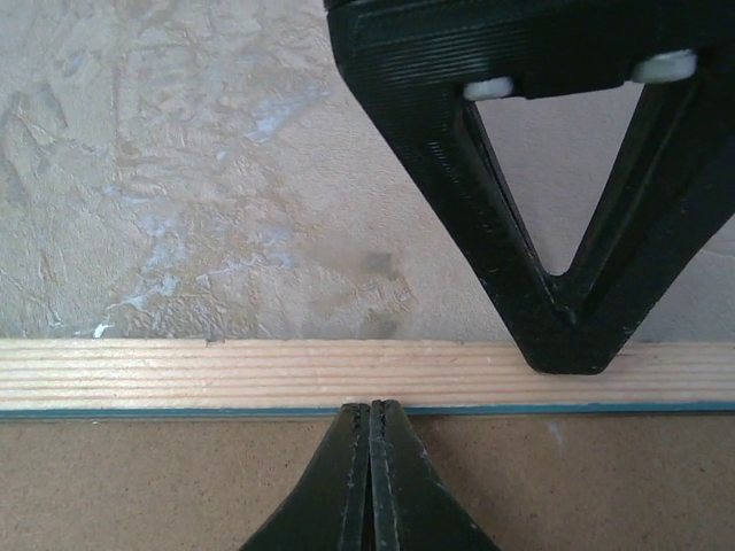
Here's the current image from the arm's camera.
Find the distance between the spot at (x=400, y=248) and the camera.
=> Approx. 5.3 in.
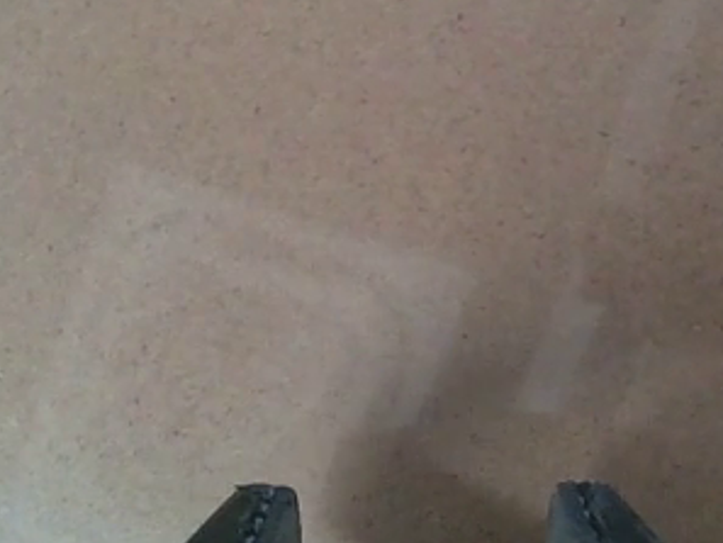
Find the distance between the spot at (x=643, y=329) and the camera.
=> Approx. 3.8 in.
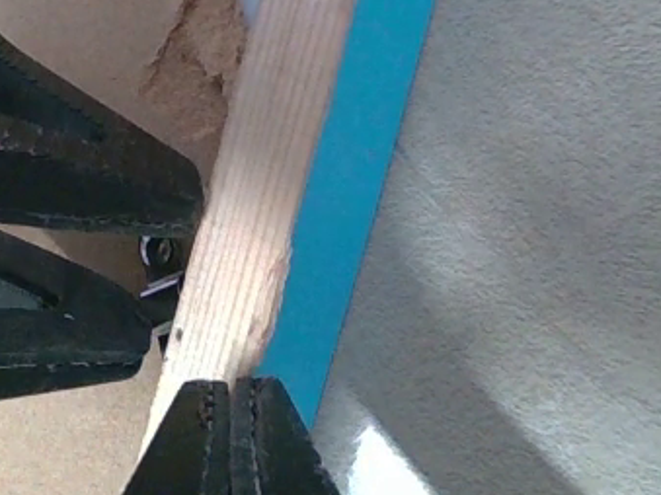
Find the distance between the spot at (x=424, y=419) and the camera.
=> Approx. 4.1 in.
